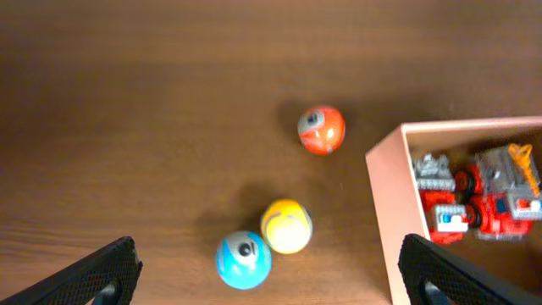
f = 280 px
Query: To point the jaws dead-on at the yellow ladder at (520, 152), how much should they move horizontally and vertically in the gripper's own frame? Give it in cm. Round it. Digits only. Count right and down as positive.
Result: (28, 6)
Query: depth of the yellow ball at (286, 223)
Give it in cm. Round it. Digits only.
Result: 29
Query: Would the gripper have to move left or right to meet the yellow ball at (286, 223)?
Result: right
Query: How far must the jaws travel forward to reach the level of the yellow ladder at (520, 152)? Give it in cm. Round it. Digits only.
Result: 20
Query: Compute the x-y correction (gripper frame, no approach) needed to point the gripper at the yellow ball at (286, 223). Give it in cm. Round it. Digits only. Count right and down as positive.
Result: (2, 12)
